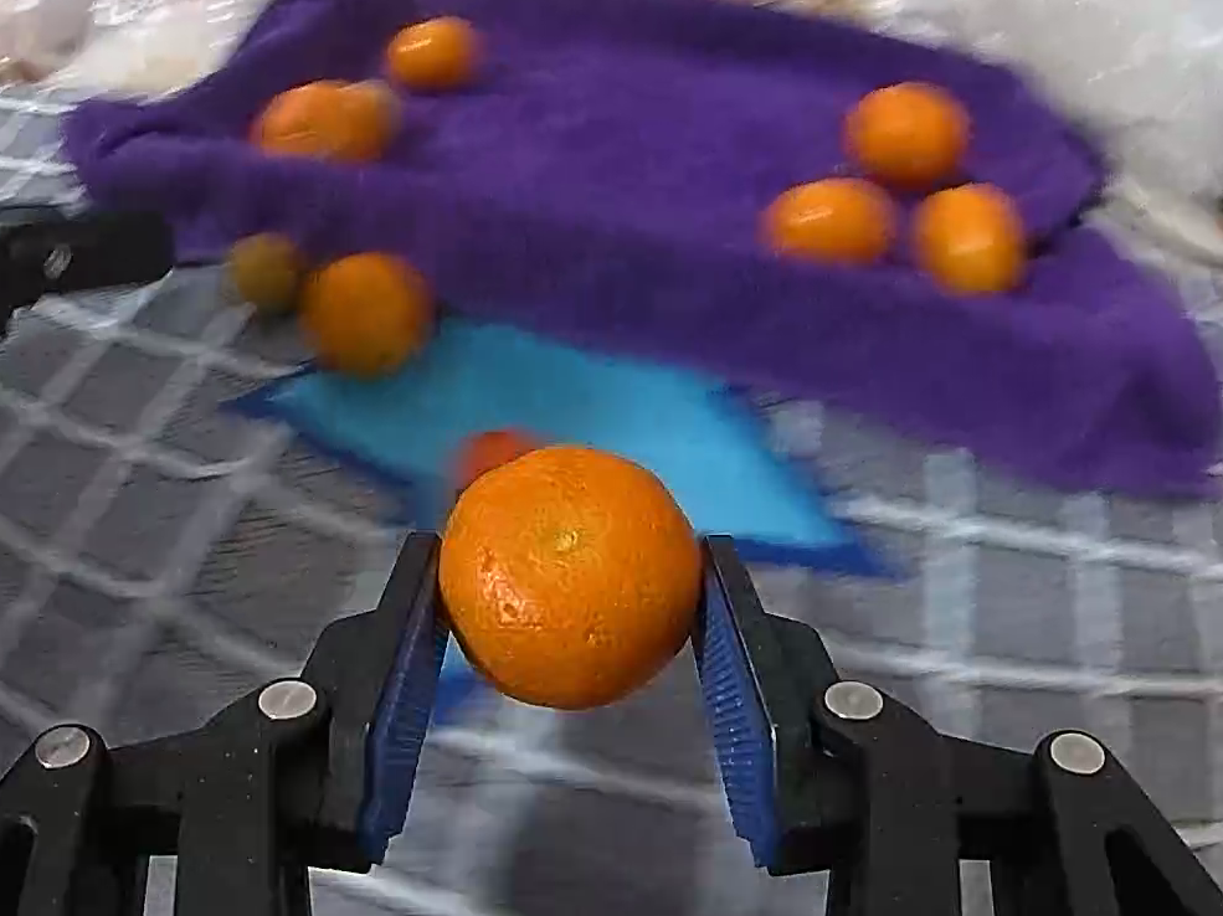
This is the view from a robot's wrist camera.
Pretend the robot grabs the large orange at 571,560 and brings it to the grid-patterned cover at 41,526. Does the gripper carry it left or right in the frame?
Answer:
left
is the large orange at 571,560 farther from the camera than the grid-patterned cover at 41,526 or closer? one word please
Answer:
closer
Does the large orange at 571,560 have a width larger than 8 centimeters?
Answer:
no
